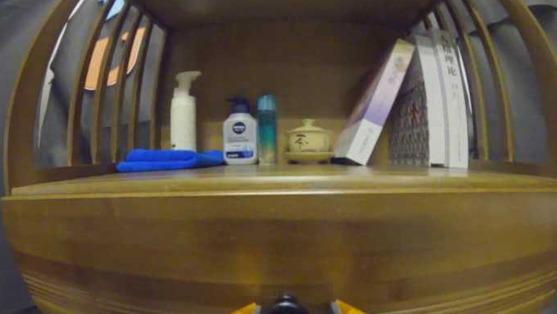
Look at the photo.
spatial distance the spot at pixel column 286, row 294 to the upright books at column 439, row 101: 342 mm
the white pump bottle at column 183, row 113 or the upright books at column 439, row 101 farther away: the white pump bottle
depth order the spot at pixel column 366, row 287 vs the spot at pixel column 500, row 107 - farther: the spot at pixel column 500, row 107
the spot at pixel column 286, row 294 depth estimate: 130 mm
